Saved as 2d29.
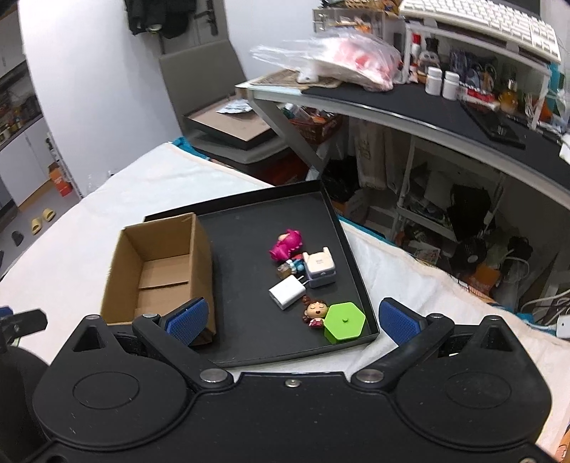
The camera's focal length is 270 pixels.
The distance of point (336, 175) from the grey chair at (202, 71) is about 69.8 cm.
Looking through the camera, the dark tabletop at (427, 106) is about 37.1 cm away.
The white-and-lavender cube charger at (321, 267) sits 38.8 cm from the camera.
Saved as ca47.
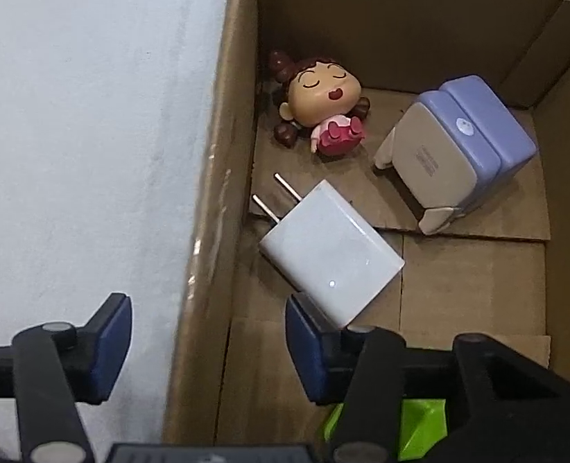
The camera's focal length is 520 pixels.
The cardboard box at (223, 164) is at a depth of 13.0 cm.
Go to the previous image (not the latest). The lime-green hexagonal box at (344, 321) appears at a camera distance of 32.4 cm.
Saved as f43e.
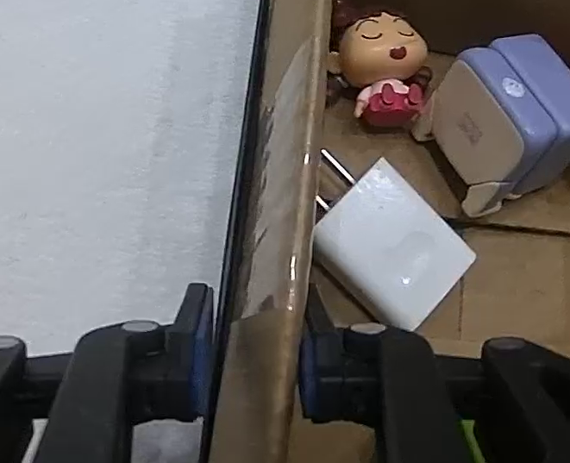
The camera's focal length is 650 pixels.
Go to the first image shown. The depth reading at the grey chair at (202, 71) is 90.1 cm.
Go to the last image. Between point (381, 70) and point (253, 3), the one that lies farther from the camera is point (253, 3).
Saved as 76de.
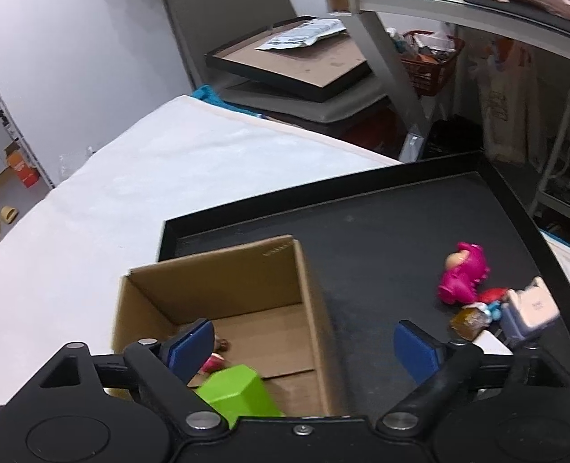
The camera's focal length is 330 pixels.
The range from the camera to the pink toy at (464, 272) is 26.7 cm.
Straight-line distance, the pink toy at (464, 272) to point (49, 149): 161.3 cm.
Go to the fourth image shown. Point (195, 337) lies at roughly 11.2 cm from the camera.
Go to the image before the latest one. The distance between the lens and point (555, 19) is 20.5 cm.
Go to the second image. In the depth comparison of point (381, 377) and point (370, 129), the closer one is point (381, 377).
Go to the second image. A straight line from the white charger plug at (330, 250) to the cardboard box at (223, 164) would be 6.9 cm long.
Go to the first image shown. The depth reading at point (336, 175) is 89.3 cm.
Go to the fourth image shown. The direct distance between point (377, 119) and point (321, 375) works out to 66.3 cm.
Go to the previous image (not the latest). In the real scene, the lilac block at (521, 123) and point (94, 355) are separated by 14.0 cm, point to point.
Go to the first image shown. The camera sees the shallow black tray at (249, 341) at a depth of 35.7 cm.
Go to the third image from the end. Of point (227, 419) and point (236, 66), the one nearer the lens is point (236, 66).
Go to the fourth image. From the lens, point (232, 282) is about 27.1 cm away.
